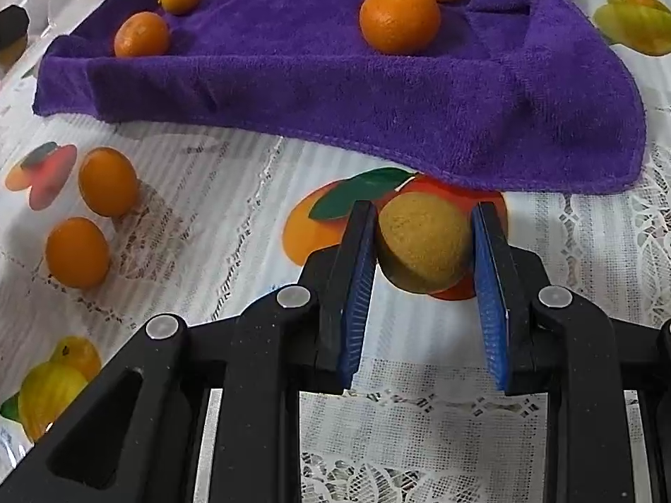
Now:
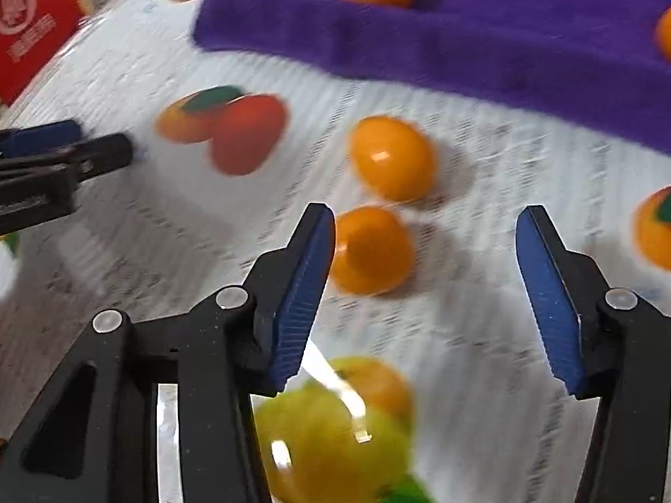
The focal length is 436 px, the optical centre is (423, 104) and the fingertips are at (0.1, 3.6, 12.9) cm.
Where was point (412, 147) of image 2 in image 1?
[115, 169]
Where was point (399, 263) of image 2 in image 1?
[87, 259]
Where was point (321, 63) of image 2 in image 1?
[96, 113]
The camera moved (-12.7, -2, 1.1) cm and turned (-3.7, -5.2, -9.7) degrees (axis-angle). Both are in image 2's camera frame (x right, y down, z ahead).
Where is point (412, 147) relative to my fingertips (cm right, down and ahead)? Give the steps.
Same point in image 1: (115, 169)
Lens distortion: too large to triangulate
Estimated depth ≈ 16.1 cm
Right of the camera = (x − centre x) × depth / focal length = (412 − 423) × 16.1 / 436 = -0.4 cm
Down from the camera = (y − centre y) × depth / focal length = (147 − 104) × 16.1 / 436 = 1.6 cm
Offset = (right, down, depth) − fingertips = (-0.4, 1.6, 16.1) − (0.1, 3.6, 12.9) = (-0.5, -2.0, 3.2) cm
Is that point where the fingertips would close? no
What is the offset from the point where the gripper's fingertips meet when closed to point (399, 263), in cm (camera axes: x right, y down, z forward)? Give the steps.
Same point in image 1: (87, 259)
Lens distortion: too large to triangulate
Estimated depth ≈ 13.7 cm
Right of the camera ≈ -0.8 cm
Down from the camera ≈ 5.2 cm
Offset = (right, down, depth) − fingertips = (-0.8, 5.2, 13.7) − (0.1, 3.6, 12.9) = (-0.9, 1.6, 0.8) cm
Is that point where the fingertips would close? maybe
